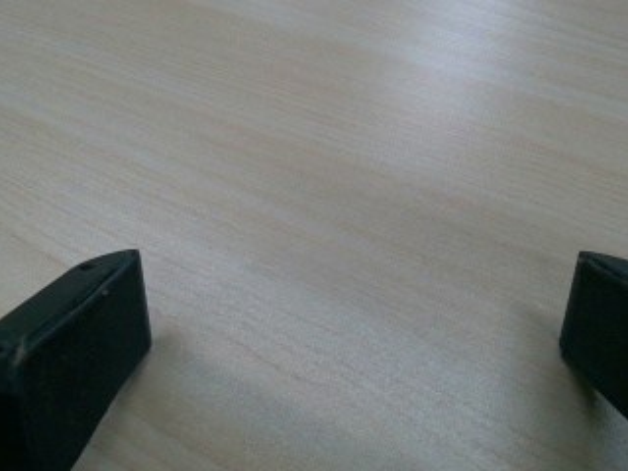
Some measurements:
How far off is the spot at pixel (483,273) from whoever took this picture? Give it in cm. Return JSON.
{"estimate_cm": 10.6}

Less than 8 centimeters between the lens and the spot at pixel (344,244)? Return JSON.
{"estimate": false}

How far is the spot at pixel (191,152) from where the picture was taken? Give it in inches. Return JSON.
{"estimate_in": 5.1}

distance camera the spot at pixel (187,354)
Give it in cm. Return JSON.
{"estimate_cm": 9.5}

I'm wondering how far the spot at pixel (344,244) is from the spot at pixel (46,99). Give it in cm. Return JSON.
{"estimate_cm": 11.3}

